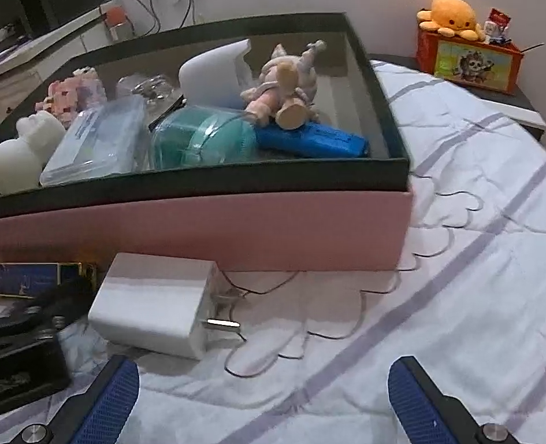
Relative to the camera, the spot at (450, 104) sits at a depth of 25 centimeters.
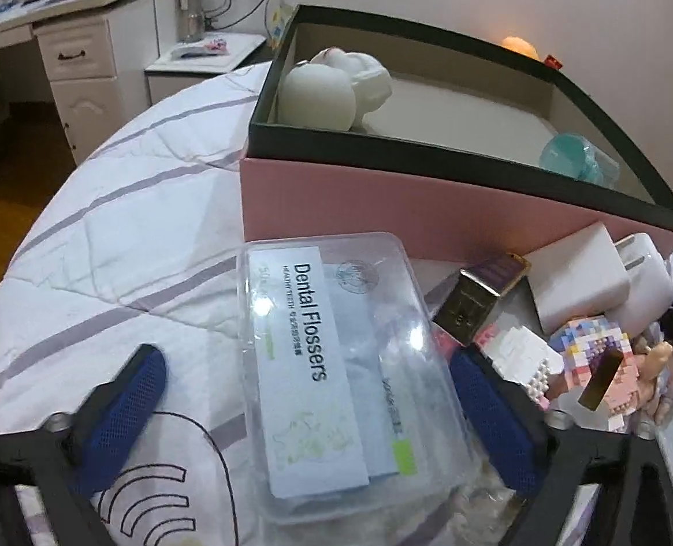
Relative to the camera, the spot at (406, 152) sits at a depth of 12 centimeters.
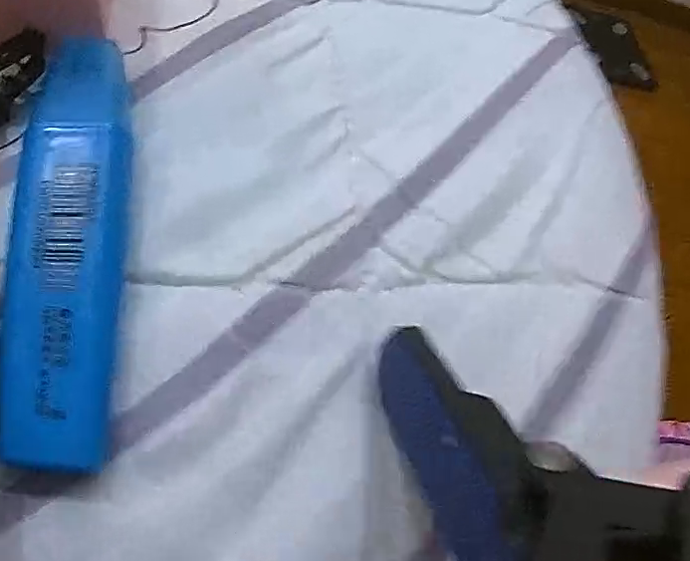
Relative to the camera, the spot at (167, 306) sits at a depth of 12 centimeters.
